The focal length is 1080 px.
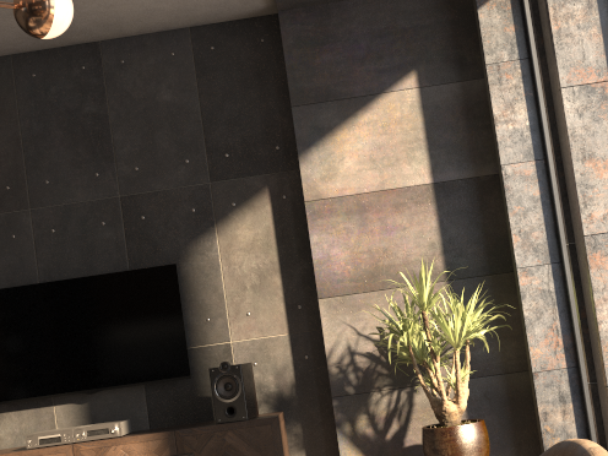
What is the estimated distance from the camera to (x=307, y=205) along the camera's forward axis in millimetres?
6640

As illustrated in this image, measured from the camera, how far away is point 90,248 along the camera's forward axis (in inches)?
271

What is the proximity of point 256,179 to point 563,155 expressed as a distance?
2641mm

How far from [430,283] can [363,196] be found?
67 centimetres

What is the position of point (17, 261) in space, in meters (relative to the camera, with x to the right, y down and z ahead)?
(-1.83, 0.22, 6.90)

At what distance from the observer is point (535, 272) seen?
619cm

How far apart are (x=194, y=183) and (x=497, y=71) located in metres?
2.00

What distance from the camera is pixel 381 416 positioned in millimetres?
6479

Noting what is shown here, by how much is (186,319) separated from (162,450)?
931 mm

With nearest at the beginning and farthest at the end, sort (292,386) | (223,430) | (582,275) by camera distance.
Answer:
(582,275), (223,430), (292,386)

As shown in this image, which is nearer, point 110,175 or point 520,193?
point 520,193

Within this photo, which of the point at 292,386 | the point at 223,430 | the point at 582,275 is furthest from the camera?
the point at 292,386

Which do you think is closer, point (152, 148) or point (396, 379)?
point (396, 379)

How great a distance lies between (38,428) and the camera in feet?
22.3

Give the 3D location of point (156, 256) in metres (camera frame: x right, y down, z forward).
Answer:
(-0.94, 0.18, 6.86)

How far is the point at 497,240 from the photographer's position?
21.5ft

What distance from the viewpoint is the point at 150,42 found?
700 cm

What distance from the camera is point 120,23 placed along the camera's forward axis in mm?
6752

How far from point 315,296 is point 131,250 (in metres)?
1.20

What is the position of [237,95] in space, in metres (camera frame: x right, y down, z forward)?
(-0.43, -0.84, 6.94)

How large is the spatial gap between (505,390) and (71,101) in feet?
10.8

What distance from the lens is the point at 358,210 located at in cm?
662

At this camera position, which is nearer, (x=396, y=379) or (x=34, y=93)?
(x=396, y=379)
